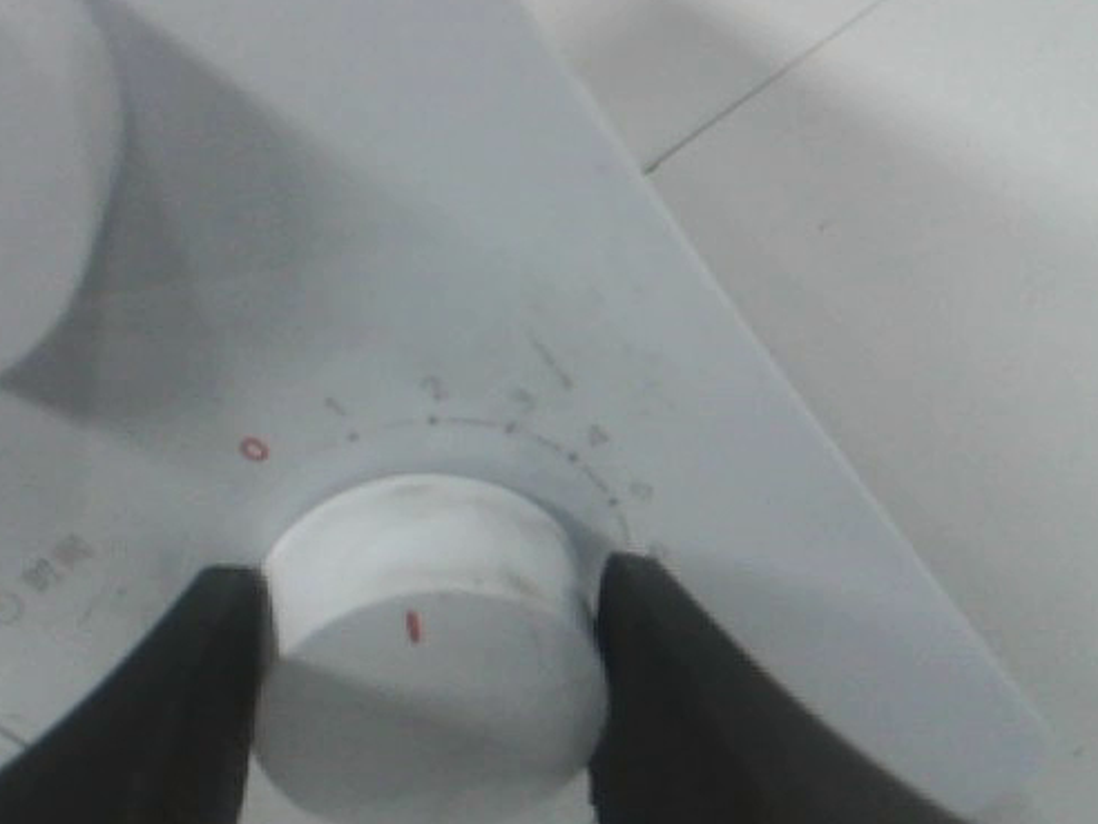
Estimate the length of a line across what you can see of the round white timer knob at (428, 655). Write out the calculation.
Actual size ≈ 3.1 cm
Opposite edges: (275, 655), (596, 655)
Size in pixels = 596 - 275 = 321 px
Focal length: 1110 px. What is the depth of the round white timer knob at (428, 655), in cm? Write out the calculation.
Distance = focal length · actual size / size in pixels = 1110 · 3.1 / 321 = 10.7 cm
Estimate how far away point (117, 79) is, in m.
0.09
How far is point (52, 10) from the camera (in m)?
0.08
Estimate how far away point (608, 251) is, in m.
0.11
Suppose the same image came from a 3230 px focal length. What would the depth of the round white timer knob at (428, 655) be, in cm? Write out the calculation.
Distance = focal length · actual size / size in pixels = 3230 · 3.1 / 321 = 31.2 cm
